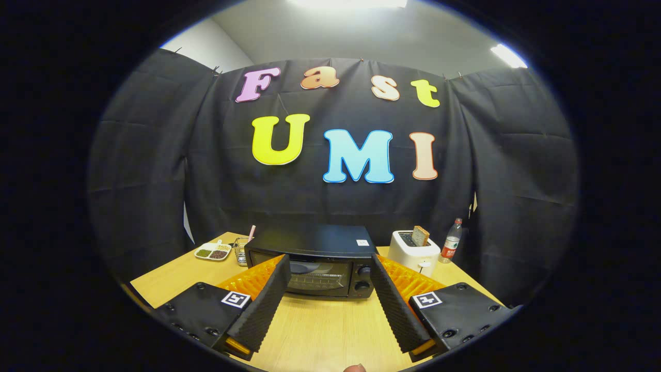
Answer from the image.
The spot at x=330, y=141 — depth?
[a] 1.894 m
[b] 0.870 m
[c] 4.123 m
[d] 0.400 m
[b]

The spot at x=455, y=152 — depth?
[a] 0.430 m
[b] 0.823 m
[c] 0.225 m
[d] 0.118 m
[b]

The spot at x=455, y=238 — depth?
[a] 0.995 m
[b] 0.535 m
[c] 0.288 m
[b]

The spot at x=280, y=311 — depth?
[a] 0.666 m
[b] 1.445 m
[c] 0.307 m
[c]

